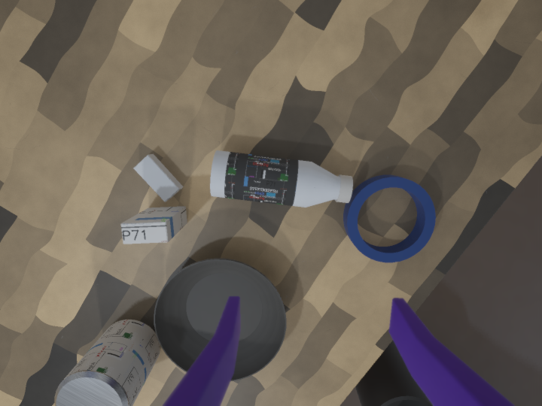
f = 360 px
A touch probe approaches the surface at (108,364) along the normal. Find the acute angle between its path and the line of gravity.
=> 90°
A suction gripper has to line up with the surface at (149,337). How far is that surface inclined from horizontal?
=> 90°
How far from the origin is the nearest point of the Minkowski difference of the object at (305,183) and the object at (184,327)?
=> 2.7 in
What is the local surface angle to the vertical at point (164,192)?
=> 90°
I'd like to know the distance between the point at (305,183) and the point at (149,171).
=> 6.9 in
